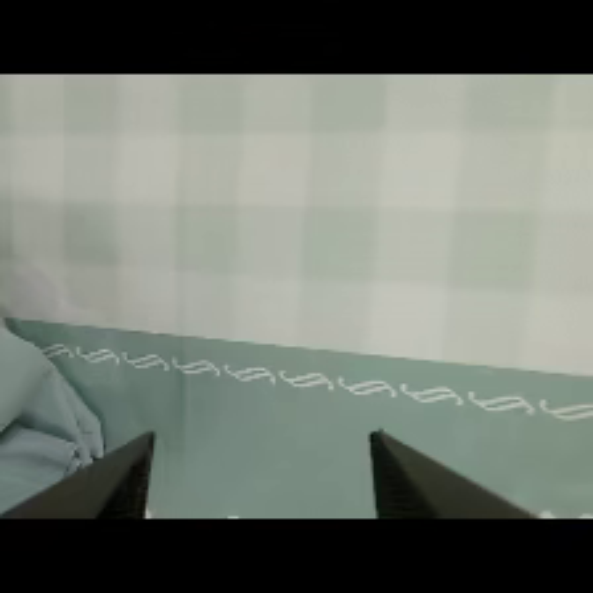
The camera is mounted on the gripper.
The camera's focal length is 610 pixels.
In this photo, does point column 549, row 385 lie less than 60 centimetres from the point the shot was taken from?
yes
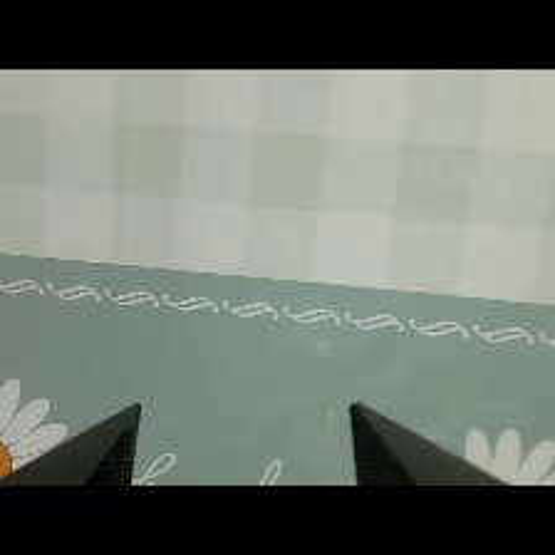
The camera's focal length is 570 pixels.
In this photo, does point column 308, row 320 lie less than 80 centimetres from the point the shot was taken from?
yes
